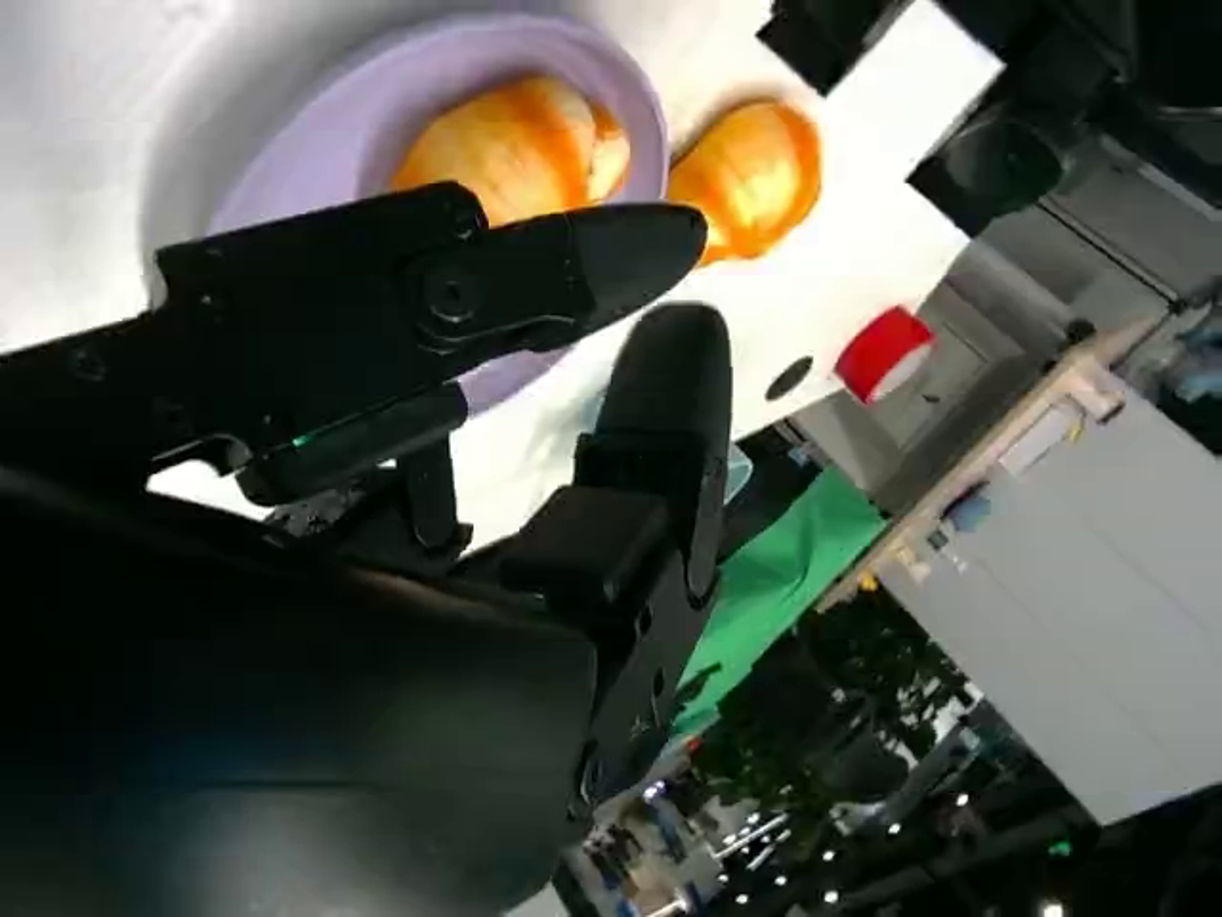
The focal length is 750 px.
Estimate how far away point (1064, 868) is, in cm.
373.7
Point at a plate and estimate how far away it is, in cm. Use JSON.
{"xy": [308, 140], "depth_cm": 22.9}
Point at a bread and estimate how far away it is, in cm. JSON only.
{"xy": [749, 176], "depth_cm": 35.4}
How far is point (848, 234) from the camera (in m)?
0.55
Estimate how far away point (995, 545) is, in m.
2.42
